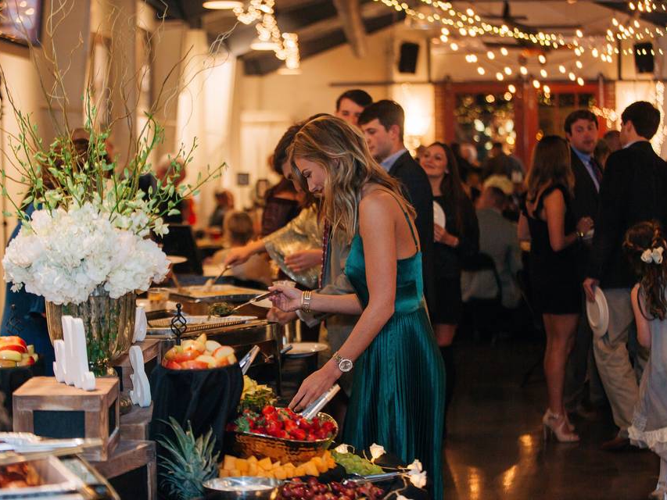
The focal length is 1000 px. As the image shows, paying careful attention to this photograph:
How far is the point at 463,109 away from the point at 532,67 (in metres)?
1.47

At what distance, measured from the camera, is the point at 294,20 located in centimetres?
1575

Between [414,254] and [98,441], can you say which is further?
[414,254]

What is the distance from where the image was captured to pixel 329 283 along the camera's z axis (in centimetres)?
356

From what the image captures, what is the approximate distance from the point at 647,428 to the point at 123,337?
2800 mm

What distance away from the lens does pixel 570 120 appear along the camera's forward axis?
18.8 ft

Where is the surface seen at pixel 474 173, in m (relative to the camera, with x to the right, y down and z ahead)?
(1.52, -0.82, 10.79)

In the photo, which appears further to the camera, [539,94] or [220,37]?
[539,94]

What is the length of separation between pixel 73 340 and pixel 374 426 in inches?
46.4

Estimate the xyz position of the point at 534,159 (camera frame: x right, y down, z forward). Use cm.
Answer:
(107, -48, 533)

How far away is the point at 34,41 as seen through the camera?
6668mm

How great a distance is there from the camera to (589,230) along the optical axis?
17.9 feet

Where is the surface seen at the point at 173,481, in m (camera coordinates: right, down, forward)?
(-0.35, 0.51, 2.18)

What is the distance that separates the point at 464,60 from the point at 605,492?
14085 mm

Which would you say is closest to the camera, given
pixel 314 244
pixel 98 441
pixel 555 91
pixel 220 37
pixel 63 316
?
pixel 98 441

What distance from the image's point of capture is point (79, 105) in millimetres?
7871

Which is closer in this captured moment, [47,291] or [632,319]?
[47,291]

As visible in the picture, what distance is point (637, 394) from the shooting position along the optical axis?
5.17 m

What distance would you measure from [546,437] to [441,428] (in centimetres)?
265

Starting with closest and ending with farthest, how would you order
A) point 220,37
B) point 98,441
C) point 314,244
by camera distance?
point 98,441, point 220,37, point 314,244

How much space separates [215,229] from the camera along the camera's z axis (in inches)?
499

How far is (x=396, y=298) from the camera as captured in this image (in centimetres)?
293

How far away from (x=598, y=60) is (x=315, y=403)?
14271 millimetres
